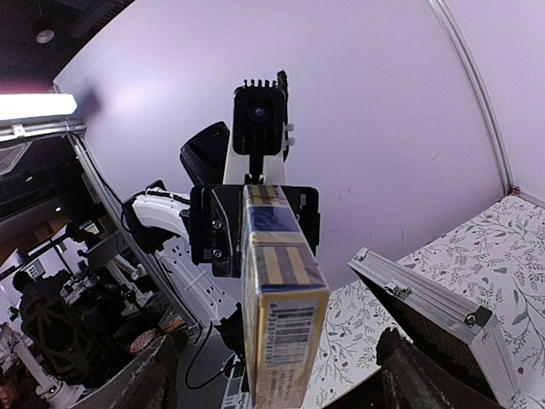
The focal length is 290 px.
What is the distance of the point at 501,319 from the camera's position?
0.348 meters

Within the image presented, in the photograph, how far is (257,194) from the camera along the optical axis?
5.64 inches

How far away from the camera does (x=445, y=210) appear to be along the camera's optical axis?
0.697 m

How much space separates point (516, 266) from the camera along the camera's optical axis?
41.2cm

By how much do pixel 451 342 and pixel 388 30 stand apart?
67.2 centimetres

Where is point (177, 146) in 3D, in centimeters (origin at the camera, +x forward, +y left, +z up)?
(70.1, 24.4, 14.4)

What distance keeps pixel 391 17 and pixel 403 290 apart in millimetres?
647

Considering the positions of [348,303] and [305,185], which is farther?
[305,185]

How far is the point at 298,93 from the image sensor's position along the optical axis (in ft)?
2.124

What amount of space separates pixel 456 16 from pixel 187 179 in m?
0.800

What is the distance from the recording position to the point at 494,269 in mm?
446

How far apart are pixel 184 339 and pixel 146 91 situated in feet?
2.431

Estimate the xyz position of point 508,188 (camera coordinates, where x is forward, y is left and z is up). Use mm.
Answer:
(636, -663, 41)

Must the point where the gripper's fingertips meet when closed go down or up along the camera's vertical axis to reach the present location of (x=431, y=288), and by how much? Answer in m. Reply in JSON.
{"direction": "down", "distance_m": 0.022}

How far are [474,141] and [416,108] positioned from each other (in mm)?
196

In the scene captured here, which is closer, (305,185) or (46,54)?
(305,185)

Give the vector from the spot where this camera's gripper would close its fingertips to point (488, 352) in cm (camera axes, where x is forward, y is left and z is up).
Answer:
(7.0, -16.6, -6.4)

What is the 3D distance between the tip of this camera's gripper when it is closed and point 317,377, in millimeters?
472

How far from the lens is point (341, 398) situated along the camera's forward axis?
1.236ft

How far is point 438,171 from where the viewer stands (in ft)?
2.198

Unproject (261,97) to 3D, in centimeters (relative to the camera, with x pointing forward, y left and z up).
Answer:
(19.1, 0.9, 7.2)

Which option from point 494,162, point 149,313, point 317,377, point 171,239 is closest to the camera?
point 317,377

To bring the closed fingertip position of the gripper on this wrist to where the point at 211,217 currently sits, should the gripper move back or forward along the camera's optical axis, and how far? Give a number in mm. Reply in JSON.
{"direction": "forward", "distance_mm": 120}

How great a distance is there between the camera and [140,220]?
0.494m

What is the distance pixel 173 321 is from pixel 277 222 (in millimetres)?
1048

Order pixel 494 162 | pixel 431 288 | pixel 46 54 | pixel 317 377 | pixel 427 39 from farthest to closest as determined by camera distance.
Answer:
pixel 46 54, pixel 494 162, pixel 427 39, pixel 317 377, pixel 431 288

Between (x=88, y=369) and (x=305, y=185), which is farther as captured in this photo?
(x=88, y=369)
